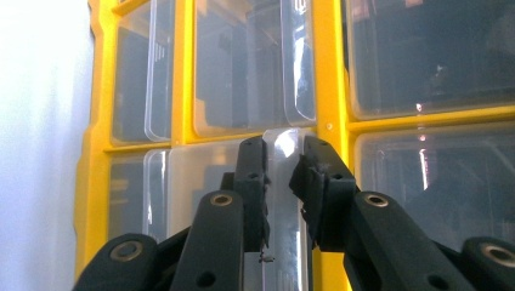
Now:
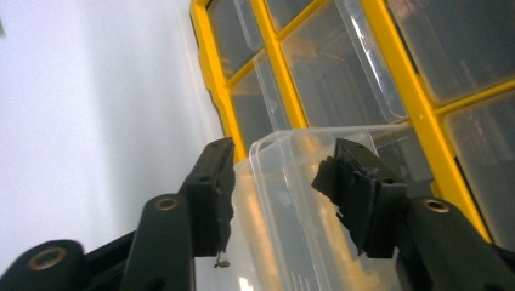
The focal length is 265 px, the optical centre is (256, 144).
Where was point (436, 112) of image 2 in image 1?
[351, 126]
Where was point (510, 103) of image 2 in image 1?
[437, 143]
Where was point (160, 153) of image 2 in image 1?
out of view
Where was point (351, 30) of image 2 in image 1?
out of view
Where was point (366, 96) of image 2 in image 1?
[275, 79]
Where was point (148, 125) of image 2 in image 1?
out of view
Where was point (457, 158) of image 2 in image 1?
hidden
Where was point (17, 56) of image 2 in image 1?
out of view
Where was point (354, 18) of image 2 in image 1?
out of view
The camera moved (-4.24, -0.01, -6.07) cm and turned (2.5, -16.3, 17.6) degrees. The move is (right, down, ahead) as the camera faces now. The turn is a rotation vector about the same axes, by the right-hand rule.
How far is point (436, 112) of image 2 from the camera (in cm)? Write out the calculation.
Same point in image 1: (351, 126)
Lens distortion: small
Corrected for the turn = (351, 126) rotated by (-2.5, 16.3, -17.6) degrees = (436, 91)
Parallax in y = 91 - 112 = -21 px
Pixels from centre = 91 - 144 = -53 px
Depth = (focal length * move down - pixels from centre * move ahead) / parallax = (265 * (-0.01) - (-53) * (-6.07)) / (-21) = (-2.65 - 321.71) / (-21) = -324.36 / (-21) = 15.4 cm
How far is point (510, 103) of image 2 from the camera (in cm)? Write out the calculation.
Same point in image 1: (437, 143)
Lens distortion: small
Corrected for the turn = (437, 143) rotated by (-2.5, 16.3, -17.6) degrees = (566, 72)
Parallax in x = 566 - 510 = 56 px
Pixels from centre = 566 - 256 = 310 px
Depth = (focal length * move right - pixels from centre * move ahead) / parallax = (265 * (-4.24) - 310 * (-6.07)) / 56 = (-1123.6 - (-1881.7)) / 56 = 758.1 / 56 = 13.5 cm
